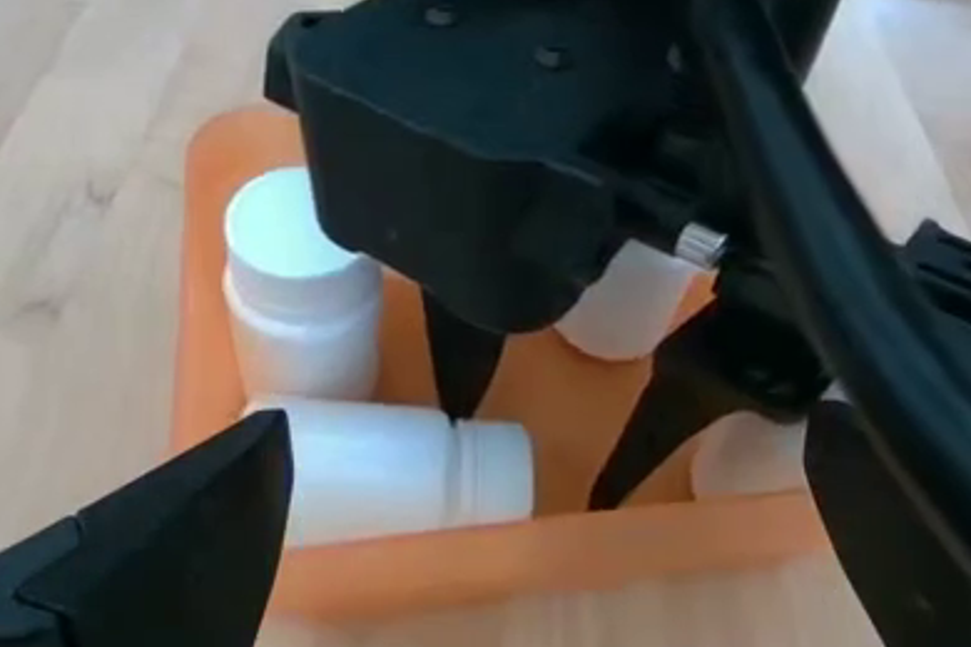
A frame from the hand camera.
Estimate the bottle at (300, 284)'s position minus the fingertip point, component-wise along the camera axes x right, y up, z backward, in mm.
(-50, 20, -80)
